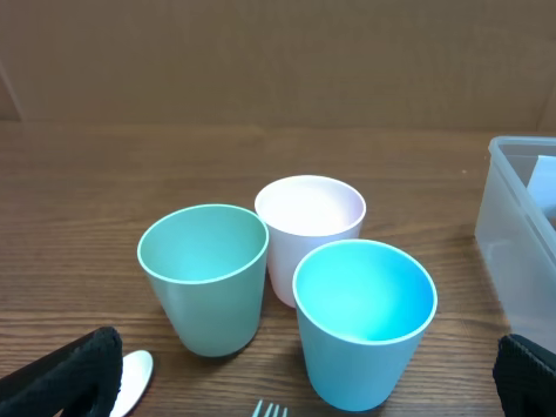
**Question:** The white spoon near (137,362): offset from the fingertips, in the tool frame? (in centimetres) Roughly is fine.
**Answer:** left by 11, down by 13 and forward by 11

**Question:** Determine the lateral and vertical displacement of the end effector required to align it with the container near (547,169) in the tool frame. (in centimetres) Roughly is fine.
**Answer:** right by 21 and down by 4

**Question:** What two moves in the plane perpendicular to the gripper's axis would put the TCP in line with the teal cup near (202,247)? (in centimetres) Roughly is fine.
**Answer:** left by 8 and down by 7

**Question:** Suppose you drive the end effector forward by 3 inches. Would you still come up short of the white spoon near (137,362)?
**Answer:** Yes

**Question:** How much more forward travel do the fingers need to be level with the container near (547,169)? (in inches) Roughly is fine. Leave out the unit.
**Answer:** 10

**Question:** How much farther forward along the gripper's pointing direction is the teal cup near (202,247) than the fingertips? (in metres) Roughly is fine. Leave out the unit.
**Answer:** 0.16

